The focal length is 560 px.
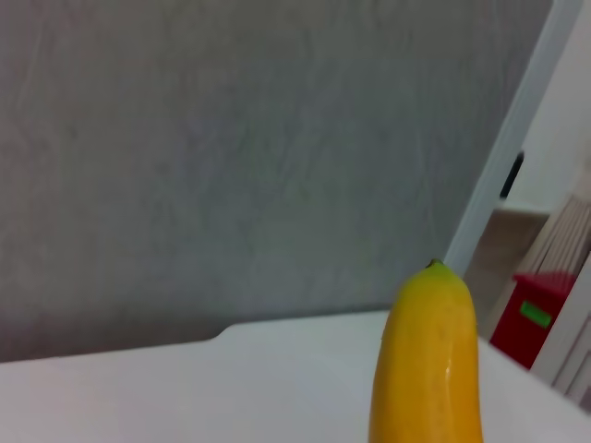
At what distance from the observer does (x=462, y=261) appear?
825 millimetres

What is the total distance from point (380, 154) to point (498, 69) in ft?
0.63

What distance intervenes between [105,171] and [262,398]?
22.3 cm

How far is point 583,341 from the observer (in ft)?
4.96

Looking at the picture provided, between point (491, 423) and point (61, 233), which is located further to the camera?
point (491, 423)

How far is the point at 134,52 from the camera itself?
1.262 ft

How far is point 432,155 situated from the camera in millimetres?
656

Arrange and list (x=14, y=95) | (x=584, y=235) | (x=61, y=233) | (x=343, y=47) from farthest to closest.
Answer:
(x=584, y=235), (x=343, y=47), (x=61, y=233), (x=14, y=95)

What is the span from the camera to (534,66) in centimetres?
73.0

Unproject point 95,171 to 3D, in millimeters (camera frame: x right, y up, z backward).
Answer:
(-140, 38, -408)

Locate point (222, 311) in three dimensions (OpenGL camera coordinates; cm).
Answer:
(-6.6, -8.6, -55.2)

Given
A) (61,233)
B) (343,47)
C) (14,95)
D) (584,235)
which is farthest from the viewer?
(584,235)

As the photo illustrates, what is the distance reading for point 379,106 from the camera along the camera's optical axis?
56.7cm

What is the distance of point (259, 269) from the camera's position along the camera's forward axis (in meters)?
0.56

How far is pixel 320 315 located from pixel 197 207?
25.1 cm

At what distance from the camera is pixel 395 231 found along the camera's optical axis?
674 millimetres

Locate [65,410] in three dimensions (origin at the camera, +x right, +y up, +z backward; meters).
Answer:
(-0.152, -0.127, -0.386)

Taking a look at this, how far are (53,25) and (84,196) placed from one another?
4.72 inches

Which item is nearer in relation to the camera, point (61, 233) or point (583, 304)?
point (61, 233)

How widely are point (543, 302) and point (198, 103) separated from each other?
5.280 ft

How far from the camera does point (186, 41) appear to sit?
1.325 ft

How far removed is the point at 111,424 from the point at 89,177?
0.568 feet

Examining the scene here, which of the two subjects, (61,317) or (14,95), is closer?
(14,95)
